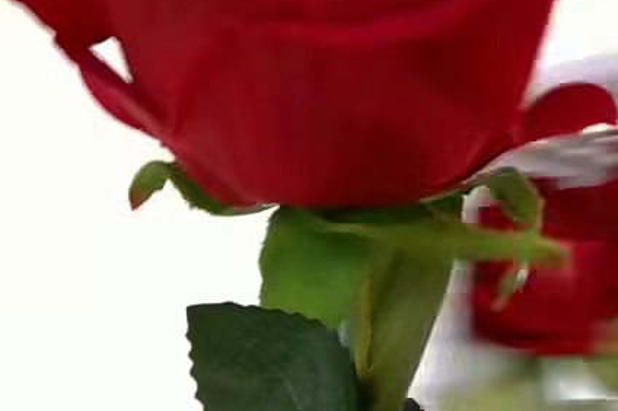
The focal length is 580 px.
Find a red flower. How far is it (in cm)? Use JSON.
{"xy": [576, 309], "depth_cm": 22.4}
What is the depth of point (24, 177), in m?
0.214
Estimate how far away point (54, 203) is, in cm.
21.7
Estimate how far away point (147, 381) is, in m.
0.222
